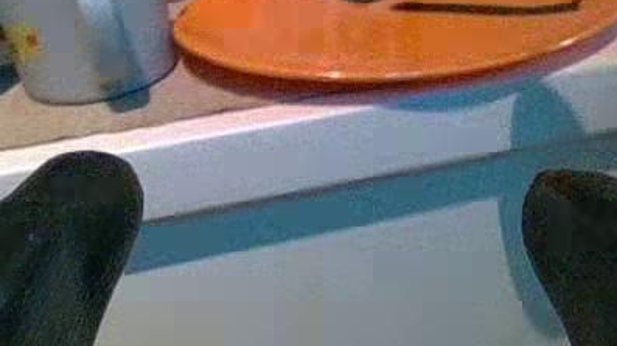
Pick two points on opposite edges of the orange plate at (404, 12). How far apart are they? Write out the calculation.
Physical size ≈ 21.3 cm
Opposite edges: (194, 0), (613, 24)
Size in the image = √((613 - 194)² + (24 - 0)²) = 420 px
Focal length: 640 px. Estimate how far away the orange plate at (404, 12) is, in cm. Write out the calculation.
Depth = focal length · physical size / size in the image = 640 · 21.3 / 420 = 32.5 cm
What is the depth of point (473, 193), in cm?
30.5
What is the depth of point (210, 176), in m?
0.259
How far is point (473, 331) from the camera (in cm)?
35.7
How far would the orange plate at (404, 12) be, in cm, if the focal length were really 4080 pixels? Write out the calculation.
Depth = focal length · physical size / size in the image = 4080 · 21.3 / 420 = 206.9 cm
